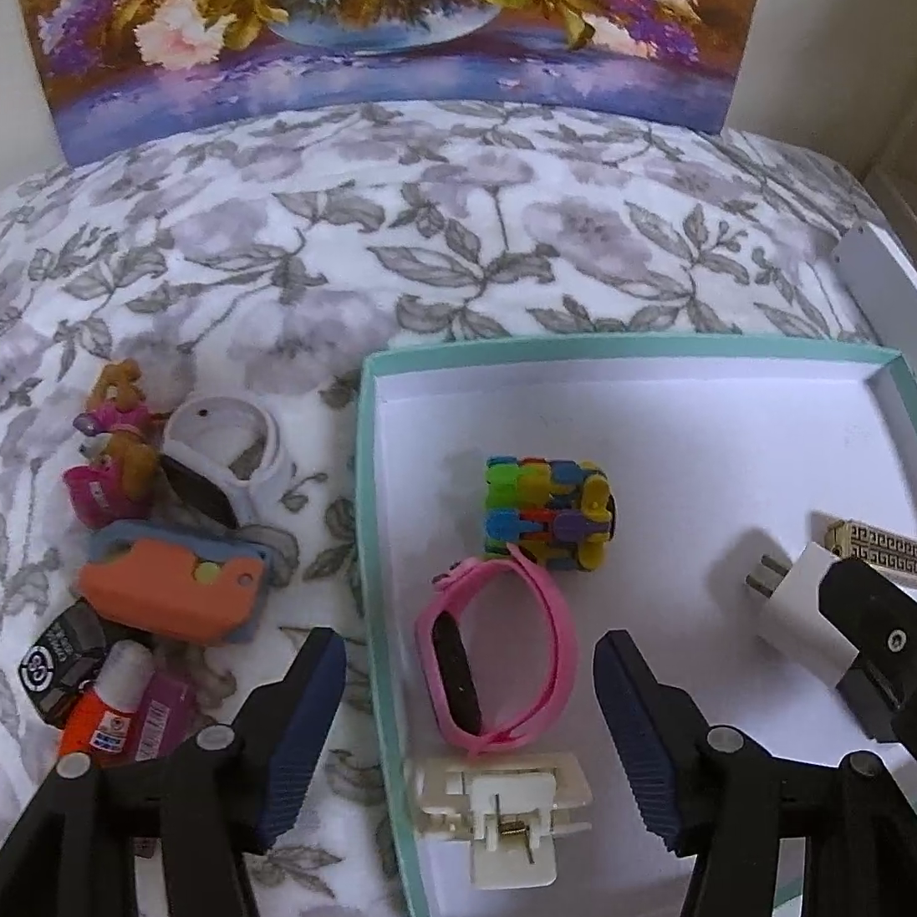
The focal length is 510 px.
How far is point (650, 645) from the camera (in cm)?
17.7
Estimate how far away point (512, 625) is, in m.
0.18
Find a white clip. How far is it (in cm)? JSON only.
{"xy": [508, 805], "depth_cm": 11.9}
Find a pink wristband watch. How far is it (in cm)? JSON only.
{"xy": [444, 662], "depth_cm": 15.7}
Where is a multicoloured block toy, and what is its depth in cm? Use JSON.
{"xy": [546, 506], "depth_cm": 16.3}
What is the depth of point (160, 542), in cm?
16.4
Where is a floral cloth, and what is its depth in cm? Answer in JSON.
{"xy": [257, 254], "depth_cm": 24.0}
